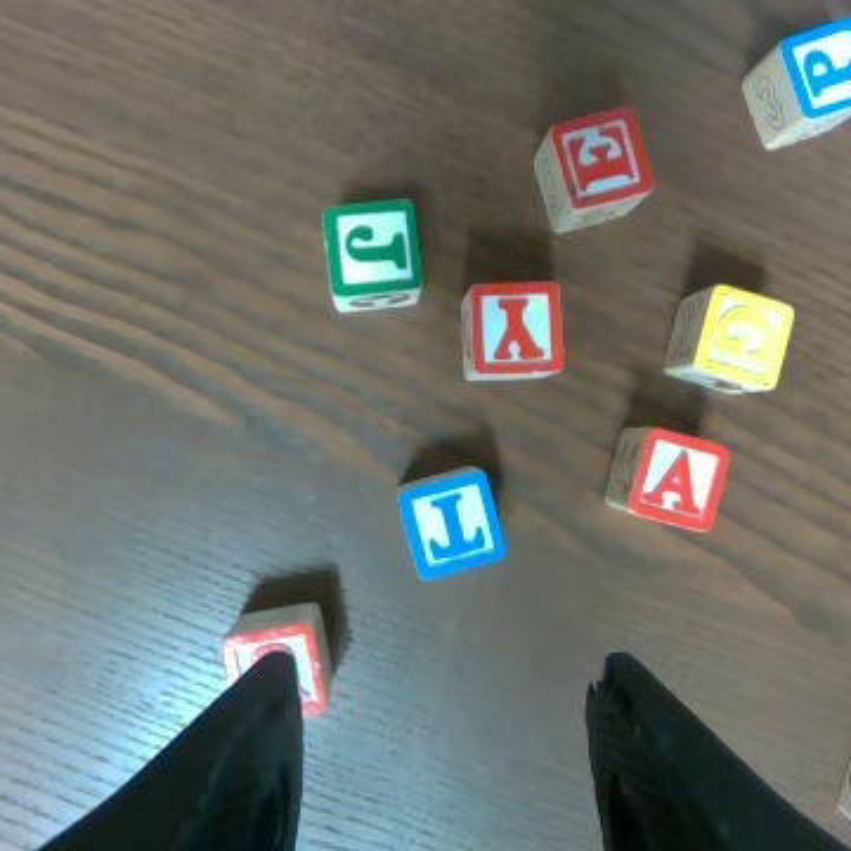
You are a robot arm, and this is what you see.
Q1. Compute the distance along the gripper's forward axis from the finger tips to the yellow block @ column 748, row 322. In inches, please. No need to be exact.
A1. 7 inches

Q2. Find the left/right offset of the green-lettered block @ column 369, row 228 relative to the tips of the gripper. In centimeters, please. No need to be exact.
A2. left 2 centimeters

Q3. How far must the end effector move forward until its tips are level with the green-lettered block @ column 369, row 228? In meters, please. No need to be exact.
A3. 0.18 meters

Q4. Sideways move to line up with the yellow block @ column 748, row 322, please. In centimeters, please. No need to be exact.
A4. right 10 centimeters

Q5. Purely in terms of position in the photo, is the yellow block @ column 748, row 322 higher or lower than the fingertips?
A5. higher

